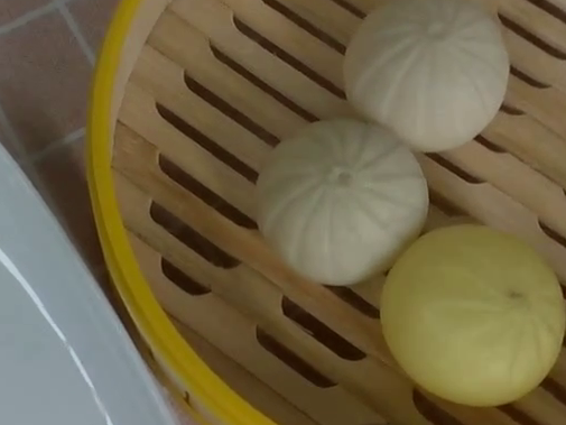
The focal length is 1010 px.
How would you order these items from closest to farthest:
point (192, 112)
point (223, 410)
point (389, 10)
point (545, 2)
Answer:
point (223, 410), point (389, 10), point (192, 112), point (545, 2)

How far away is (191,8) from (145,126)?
1.84 inches

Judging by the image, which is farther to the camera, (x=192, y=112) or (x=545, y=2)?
(x=545, y=2)

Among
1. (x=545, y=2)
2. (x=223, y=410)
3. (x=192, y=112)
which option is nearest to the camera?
(x=223, y=410)

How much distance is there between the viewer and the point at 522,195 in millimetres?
348

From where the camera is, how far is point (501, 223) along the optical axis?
34.4 centimetres

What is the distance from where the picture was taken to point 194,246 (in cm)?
33.9

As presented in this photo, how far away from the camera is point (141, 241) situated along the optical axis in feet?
1.095

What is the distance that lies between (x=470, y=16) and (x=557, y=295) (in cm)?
9.0

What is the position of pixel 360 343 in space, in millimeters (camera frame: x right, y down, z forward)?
(25, 42, 330)

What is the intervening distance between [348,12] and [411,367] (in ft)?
0.432

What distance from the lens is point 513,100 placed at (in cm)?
35.9

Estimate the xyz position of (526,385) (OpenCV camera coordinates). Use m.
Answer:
(0.070, 0.050, 0.302)

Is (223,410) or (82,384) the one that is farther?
(82,384)

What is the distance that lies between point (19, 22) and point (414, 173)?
6.62 inches

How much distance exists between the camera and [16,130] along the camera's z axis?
0.370 meters

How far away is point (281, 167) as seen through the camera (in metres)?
0.313

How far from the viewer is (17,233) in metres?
0.344

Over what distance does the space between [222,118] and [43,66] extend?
7.9 cm

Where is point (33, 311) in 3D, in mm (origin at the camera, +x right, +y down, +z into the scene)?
(-86, 34, 344)

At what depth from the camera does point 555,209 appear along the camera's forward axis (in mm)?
348

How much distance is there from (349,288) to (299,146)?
0.054 m

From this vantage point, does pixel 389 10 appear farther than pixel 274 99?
No
